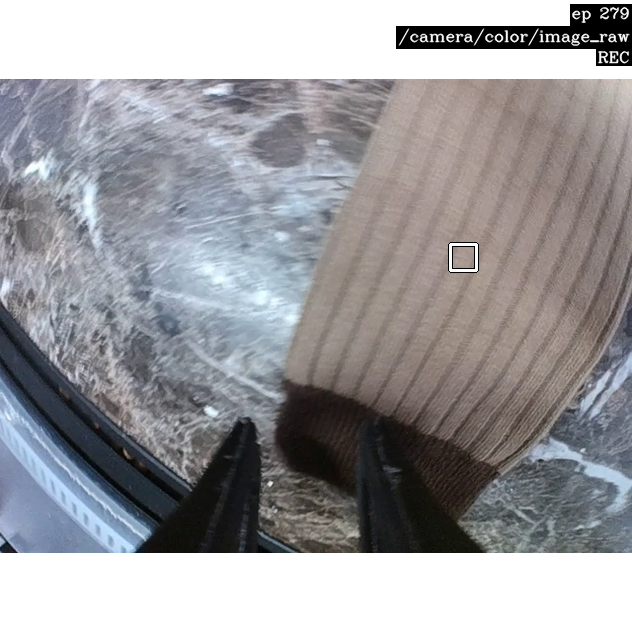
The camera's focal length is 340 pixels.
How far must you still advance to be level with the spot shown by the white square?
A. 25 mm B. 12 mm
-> A
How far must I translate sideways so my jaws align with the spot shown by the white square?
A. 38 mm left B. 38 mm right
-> B
